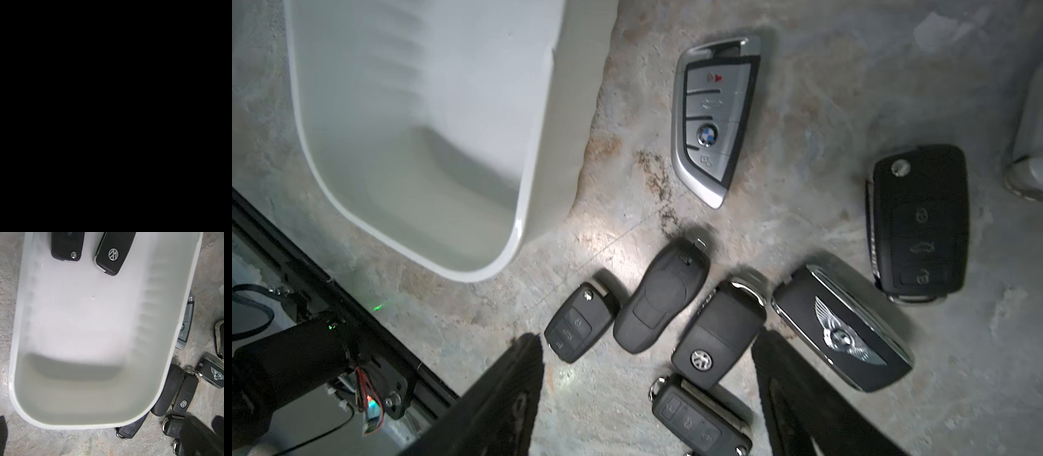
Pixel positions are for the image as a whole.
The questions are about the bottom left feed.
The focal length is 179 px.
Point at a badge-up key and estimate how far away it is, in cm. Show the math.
Pixel: (116, 242)
Edges: (102, 236), (130, 248)
Apparent span = sqrt((130 - 102)**2 + (248 - 236)**2) = 30 px
True span ~ 3.4 cm
Depth = focal length * true span / apparent span = 179 * 3.4 / 30 = 20.3 cm
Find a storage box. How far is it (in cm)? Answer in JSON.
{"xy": [196, 251], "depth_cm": 17.9}
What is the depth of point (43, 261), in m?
0.199
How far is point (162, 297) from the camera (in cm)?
21.6
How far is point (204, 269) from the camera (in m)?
0.262
